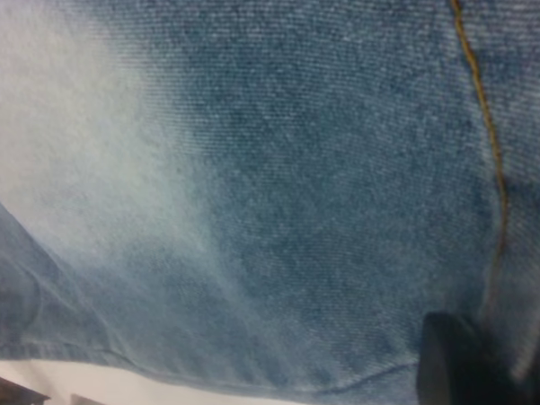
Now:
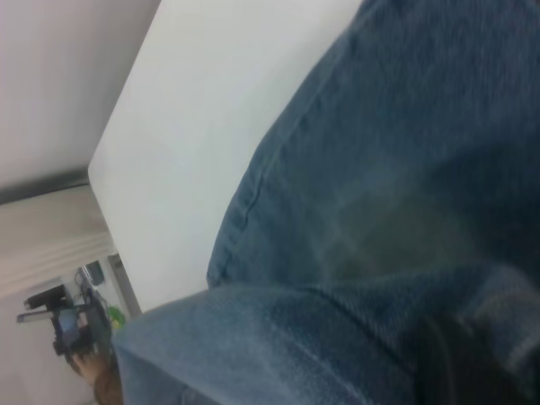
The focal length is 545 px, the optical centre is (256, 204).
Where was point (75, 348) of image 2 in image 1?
out of view
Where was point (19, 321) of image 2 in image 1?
out of view
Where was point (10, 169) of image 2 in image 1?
out of view
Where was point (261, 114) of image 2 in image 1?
out of view
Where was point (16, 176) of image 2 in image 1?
out of view
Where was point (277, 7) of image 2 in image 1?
out of view
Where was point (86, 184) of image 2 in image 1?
out of view
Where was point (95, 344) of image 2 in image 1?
out of view
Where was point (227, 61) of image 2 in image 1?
out of view
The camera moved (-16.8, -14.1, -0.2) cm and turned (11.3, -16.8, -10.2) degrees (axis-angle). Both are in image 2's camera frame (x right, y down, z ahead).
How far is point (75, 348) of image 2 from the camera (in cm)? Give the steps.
Match in image 1: out of view, so can't triangulate
Depth by eye ≈ 217.9 cm
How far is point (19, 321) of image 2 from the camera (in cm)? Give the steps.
Match in image 1: out of view, so can't triangulate
Depth by eye ≈ 210.4 cm
